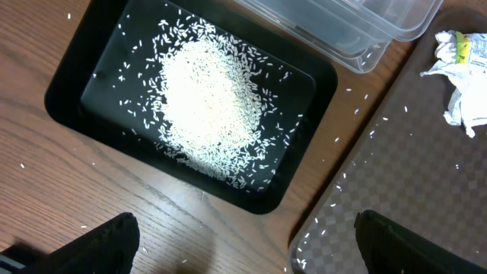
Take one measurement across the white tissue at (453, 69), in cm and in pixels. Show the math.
Physical size ≈ 11.6 cm
Opposite edges: (453, 31), (453, 125)
Apparent size = 125 − 31 = 94 px
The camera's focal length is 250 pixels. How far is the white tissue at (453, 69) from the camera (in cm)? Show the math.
Depth = focal length × physical size ÷ apparent size = 250 × 11.6 ÷ 94 = 30.9 cm
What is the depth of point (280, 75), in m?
0.304
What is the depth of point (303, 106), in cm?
30.8
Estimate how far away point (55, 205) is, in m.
0.293
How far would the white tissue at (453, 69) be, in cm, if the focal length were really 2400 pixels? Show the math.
Depth = focal length × physical size ÷ apparent size = 2400 × 11.6 ÷ 94 = 296.2 cm
